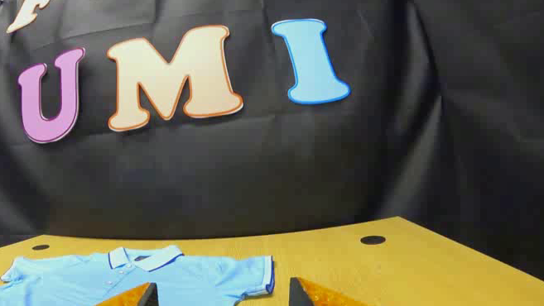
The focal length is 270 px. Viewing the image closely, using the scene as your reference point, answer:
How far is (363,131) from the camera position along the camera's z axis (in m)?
0.651

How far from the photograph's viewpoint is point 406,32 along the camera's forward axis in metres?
0.686

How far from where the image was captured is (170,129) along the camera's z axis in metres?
0.615

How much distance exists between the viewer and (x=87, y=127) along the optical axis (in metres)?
0.579

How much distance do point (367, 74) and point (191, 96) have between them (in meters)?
0.466

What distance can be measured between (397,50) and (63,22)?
1.068 meters

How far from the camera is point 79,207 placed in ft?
1.918

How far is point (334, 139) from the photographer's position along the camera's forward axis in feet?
2.112

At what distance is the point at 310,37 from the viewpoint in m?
0.654

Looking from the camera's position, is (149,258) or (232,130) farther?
(232,130)

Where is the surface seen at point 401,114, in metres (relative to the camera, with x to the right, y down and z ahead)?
(0.363, -0.122, 0.667)

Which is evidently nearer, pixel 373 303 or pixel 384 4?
pixel 373 303

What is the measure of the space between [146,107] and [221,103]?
0.640ft

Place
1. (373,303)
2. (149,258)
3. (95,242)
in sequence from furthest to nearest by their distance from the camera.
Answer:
(95,242) → (149,258) → (373,303)

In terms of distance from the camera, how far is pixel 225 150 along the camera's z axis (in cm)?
62.5

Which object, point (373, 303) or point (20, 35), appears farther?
point (20, 35)

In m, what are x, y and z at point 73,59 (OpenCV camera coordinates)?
(-0.551, -0.324, 0.563)

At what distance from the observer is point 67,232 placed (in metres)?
0.583

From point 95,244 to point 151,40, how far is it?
25.70 inches

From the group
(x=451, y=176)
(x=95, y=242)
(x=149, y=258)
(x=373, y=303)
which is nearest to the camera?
(x=373, y=303)

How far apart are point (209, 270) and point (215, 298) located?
9.7 centimetres

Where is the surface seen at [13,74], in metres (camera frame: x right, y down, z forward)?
(-0.845, -0.335, 0.536)

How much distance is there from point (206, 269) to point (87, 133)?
50.7 cm
